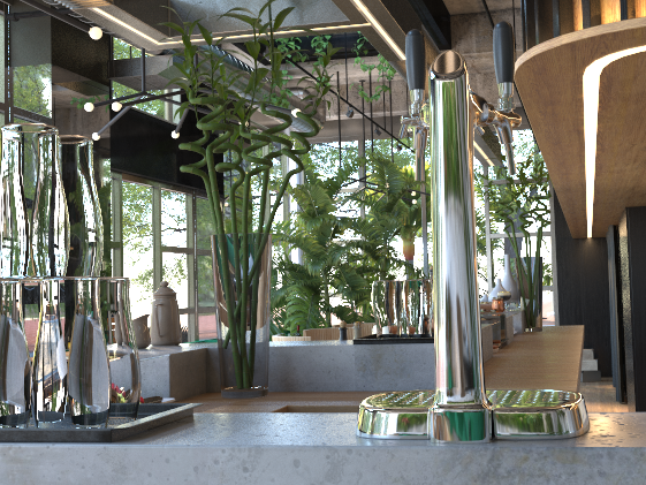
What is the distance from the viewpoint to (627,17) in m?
2.64

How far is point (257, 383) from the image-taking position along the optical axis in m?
3.23

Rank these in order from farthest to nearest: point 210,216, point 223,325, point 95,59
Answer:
point 210,216
point 95,59
point 223,325

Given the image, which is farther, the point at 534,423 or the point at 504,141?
the point at 504,141

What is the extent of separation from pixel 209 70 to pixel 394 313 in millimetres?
6967

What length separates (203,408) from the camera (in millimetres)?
2996

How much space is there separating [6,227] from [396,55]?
2.91 metres

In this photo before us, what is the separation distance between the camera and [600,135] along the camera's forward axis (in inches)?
177

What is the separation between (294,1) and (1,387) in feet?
8.10

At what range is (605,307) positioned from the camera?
14.8 metres

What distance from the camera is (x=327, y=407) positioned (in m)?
2.97

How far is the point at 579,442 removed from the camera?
3.80 feet

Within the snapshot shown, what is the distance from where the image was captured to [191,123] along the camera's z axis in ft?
39.2

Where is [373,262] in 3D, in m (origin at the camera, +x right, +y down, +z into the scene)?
(0.63, 0.24, 12.69)

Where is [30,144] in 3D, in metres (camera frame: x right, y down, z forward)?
(-0.39, -0.13, 1.38)

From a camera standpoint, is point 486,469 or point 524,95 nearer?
point 486,469

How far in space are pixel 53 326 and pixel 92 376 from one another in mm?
82

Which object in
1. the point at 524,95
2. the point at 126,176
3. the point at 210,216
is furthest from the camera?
the point at 210,216

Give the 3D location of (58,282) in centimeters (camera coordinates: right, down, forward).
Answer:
(-35, 5, 135)

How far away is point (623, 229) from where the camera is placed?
31.6 feet

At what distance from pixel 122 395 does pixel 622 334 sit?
11481 mm

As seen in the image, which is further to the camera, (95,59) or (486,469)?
(95,59)

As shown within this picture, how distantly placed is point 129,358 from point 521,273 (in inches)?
230
